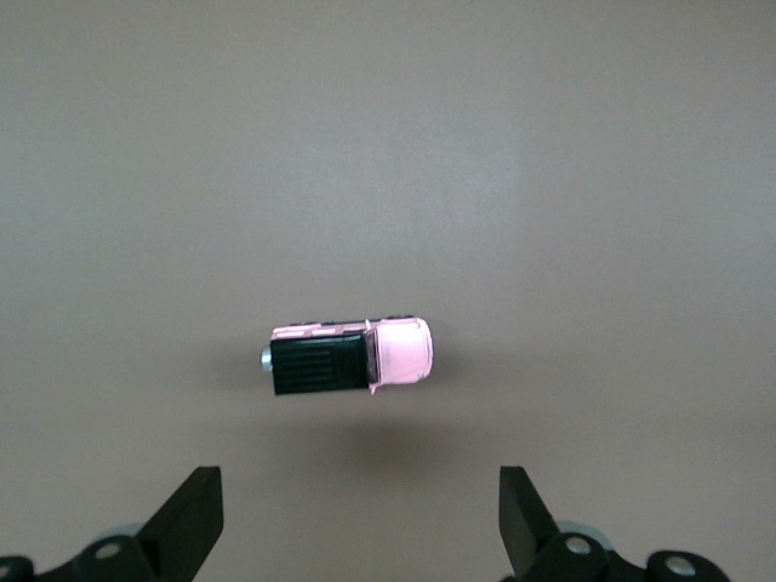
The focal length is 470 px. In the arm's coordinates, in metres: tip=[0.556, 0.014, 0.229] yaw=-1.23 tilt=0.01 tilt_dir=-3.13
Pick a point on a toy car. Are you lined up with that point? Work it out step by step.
Toy car: at (370, 354)
Spot straight below the gripper: (378, 355)
Offset right in the image ~ -0.007 m
Offset up in the image ~ 0.002 m
Image right, in the arm's axes = (cos(yaw), sin(yaw)) = (cos(-1.23), sin(-1.23)) = (0.334, -0.942)
Image up, in the arm's axes = (-sin(yaw), cos(yaw)) = (0.942, 0.334)
Move = offset right * image right + offset up * image up = -0.007 * (0.334, -0.942) + 0.002 * (0.942, 0.334) = (0.000, 0.007) m
New position = tip + move = (0.556, 0.014) + (0.000, 0.007) = (0.556, 0.021) m
Distance to move = sqrt(0.000**2 + 0.007**2) = 0.007 m
Lined up (within 0.02 m)? 0.007 < 0.02, so yes
